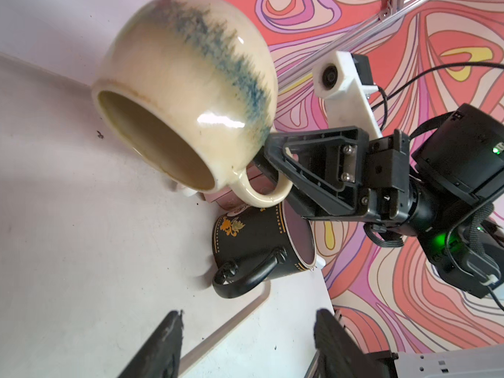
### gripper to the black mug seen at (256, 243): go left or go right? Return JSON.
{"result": "right"}

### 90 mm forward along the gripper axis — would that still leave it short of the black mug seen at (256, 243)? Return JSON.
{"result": true}

